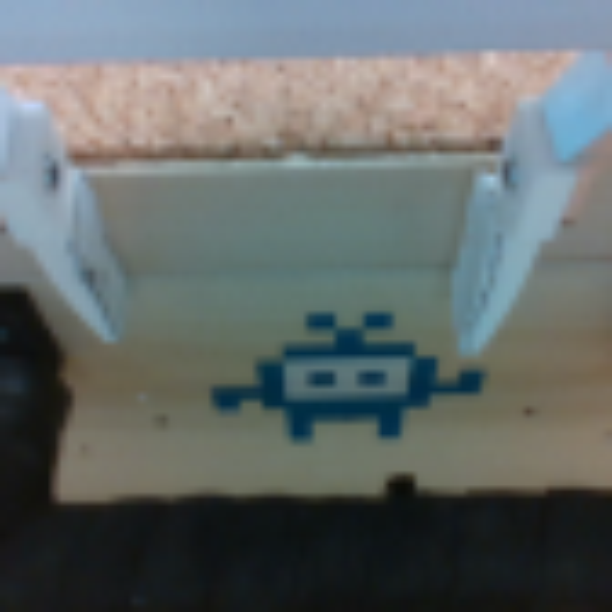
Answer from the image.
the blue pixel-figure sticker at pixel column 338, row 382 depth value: 0.26 m
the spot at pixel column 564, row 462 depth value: 0.31 m
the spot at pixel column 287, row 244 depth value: 0.20 m
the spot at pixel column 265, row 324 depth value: 0.23 m
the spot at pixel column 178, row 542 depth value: 0.19 m
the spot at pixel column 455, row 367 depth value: 0.26 m
